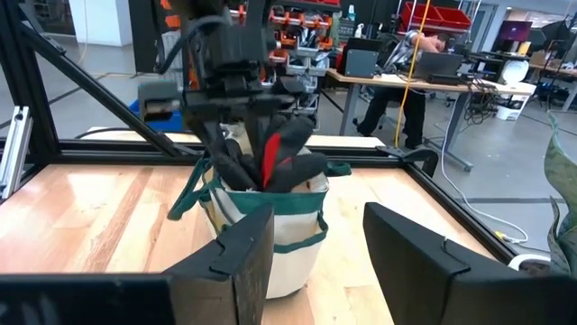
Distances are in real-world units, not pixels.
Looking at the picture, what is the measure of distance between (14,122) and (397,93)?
8.629 feet

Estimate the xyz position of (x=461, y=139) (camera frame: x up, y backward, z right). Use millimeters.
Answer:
(306, -3546, 2102)

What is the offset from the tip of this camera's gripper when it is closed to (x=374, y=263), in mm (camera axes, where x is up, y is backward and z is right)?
(-14, 15, 17)

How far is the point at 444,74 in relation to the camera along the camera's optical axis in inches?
95.46

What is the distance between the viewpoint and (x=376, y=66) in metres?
2.140

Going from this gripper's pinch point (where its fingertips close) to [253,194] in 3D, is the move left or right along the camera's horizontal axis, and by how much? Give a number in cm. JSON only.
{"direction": "left", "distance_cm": 4.3}

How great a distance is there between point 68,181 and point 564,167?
0.663 meters

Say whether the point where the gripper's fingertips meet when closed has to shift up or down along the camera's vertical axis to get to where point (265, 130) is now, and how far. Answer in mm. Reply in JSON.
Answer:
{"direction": "up", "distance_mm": 56}

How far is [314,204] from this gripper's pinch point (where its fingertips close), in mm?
159

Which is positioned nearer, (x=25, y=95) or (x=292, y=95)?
(x=292, y=95)

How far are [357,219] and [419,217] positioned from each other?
118 millimetres

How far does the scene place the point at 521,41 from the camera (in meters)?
4.394

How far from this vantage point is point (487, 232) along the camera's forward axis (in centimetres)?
46.2

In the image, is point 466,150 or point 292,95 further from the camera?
point 466,150

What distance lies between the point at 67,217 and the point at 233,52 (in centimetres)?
35.6

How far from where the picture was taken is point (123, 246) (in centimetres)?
37.6

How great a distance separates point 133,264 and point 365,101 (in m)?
3.481

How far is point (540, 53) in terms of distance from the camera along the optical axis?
4.328 m

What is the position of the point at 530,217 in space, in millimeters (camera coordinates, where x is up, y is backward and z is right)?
(-389, -2130, 1783)

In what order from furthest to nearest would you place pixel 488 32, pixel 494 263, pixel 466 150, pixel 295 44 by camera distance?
pixel 488 32
pixel 466 150
pixel 295 44
pixel 494 263

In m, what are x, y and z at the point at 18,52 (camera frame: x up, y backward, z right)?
(0.170, -0.441, -0.414)

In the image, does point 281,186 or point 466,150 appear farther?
point 466,150

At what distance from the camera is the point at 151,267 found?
35.3cm

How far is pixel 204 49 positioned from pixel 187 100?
56 mm

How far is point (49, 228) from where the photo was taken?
0.390m

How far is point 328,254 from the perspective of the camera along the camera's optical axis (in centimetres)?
40.8

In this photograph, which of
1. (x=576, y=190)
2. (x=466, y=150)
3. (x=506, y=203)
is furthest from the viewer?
(x=466, y=150)
